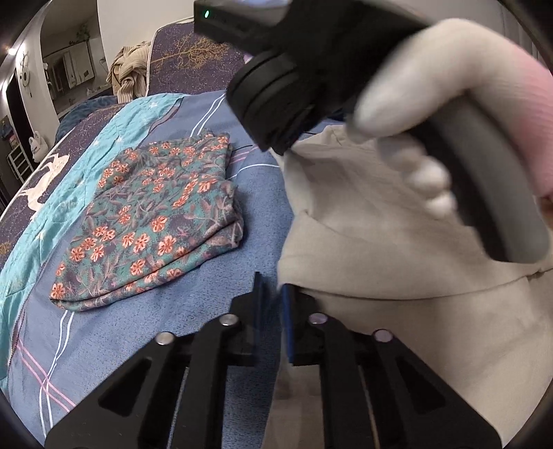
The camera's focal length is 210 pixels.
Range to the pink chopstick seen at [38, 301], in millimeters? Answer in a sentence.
I can't find the pink chopstick in this picture.
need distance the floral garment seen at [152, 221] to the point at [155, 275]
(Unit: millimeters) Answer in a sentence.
It's about 57 mm.
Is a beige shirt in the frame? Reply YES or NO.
YES
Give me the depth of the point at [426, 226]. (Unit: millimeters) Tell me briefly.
About 129 mm from the camera.
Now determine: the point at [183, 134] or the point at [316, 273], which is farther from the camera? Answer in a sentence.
The point at [183, 134], it's more distant.
